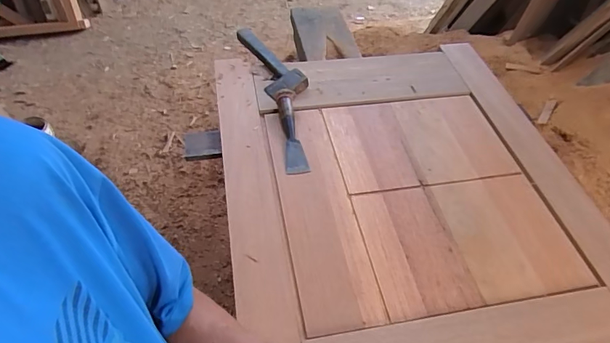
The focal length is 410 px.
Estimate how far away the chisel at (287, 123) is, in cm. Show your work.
Edge pixels: (279, 93), (300, 174)
Physical span parallel to the image plane ≈ 20.9 cm
Span in the image = √((300 − 279)² + (174 − 93)²) = 84 px
Depth = focal length × physical span ÷ span in the image = 410 × 20.9 ÷ 84 = 102.0 cm
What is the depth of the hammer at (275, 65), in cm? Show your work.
Edge pixels: (236, 32), (305, 89)
Physical span parallel to the image plane ≈ 25.8 cm
Span in the image = √((305 − 236)² + (89 − 32)²) = 89 px
Depth = focal length × physical span ÷ span in the image = 410 × 25.8 ÷ 89 = 118.9 cm
